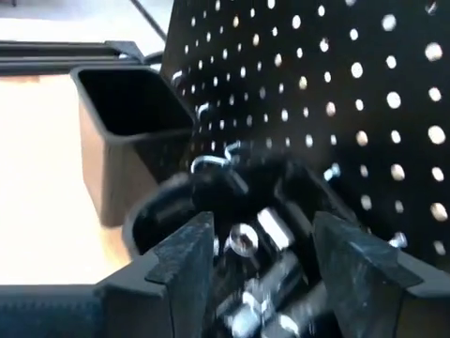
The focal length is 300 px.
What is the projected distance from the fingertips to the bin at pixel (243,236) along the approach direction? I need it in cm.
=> 5.6
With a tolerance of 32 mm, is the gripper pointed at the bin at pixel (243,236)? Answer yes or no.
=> no
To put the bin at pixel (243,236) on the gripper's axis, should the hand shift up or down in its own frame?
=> down
